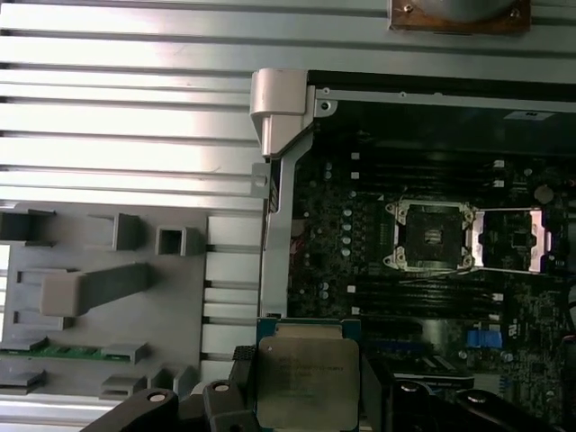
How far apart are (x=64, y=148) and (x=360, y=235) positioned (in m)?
0.348

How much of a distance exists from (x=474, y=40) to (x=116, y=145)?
42.9cm

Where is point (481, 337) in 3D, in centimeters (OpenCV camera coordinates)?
(20.1, 12.1, 36.5)

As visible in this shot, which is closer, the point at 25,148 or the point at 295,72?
the point at 295,72

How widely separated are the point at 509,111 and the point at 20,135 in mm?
491

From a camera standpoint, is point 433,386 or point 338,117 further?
point 433,386

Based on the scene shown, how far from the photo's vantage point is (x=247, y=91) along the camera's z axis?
408 millimetres

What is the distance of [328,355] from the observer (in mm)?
148

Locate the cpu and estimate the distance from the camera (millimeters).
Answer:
(305, 377), 148 millimeters

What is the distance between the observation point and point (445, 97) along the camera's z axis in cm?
23.0

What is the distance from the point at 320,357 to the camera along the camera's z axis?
148 mm

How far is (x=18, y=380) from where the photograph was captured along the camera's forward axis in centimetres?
36.2

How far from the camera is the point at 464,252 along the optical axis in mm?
370

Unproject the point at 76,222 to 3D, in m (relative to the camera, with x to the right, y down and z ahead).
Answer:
(-0.234, 0.003, 0.395)

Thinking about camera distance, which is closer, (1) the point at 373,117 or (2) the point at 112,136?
(1) the point at 373,117

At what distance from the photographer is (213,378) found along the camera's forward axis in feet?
1.275

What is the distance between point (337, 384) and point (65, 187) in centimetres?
39.0

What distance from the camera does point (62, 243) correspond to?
393mm
